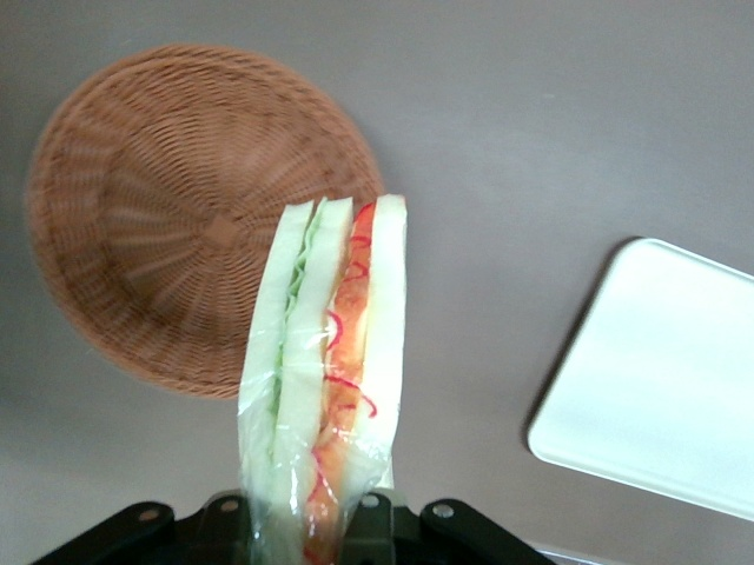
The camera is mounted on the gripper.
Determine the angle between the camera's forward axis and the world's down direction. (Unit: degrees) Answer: 14
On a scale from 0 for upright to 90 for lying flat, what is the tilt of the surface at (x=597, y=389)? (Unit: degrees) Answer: 90
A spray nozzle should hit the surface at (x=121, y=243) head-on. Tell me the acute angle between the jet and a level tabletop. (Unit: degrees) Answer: 82
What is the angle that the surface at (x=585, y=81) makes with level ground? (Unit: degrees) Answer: 0
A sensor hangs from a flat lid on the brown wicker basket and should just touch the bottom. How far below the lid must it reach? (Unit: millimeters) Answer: 45
